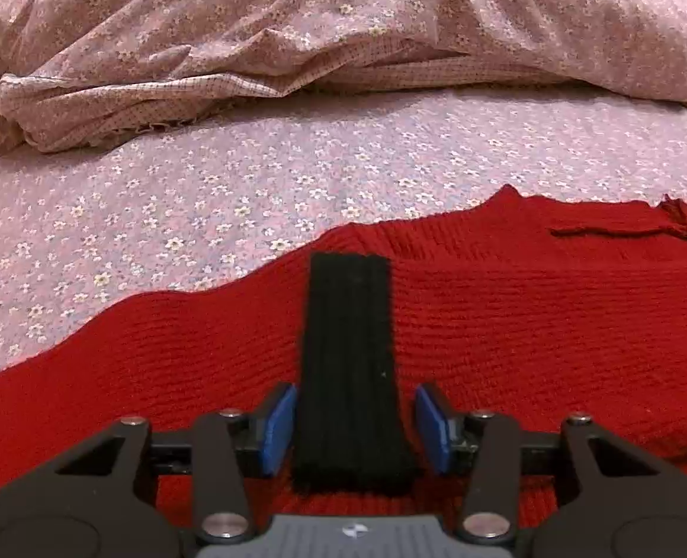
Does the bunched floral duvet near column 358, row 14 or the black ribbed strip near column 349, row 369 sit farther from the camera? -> bunched floral duvet
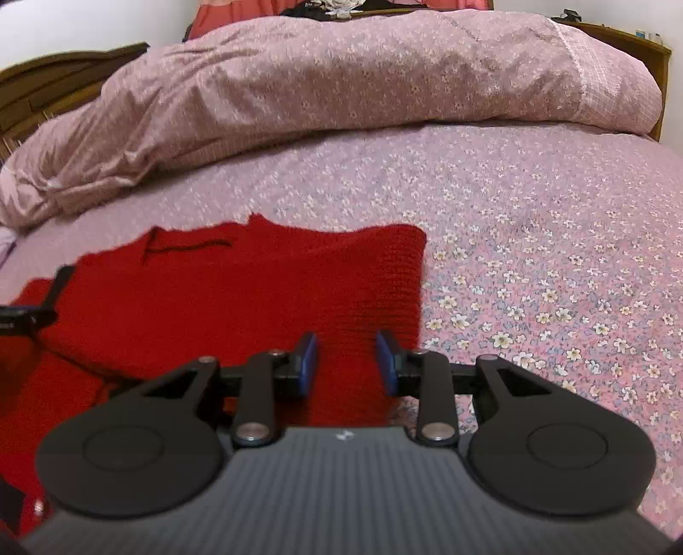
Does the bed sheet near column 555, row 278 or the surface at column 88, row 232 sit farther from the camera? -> surface at column 88, row 232
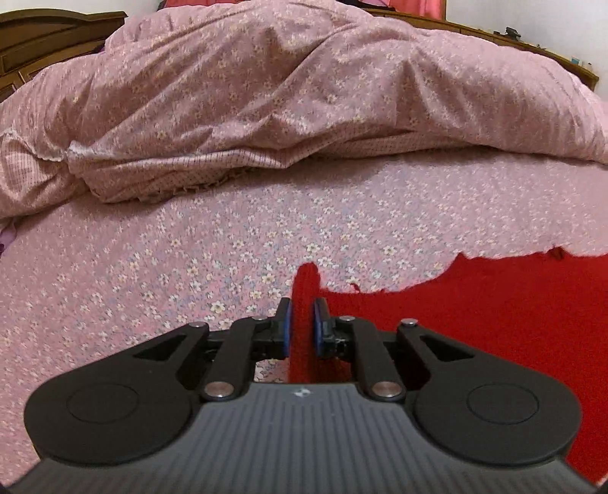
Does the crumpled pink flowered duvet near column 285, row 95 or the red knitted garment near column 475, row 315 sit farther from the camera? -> crumpled pink flowered duvet
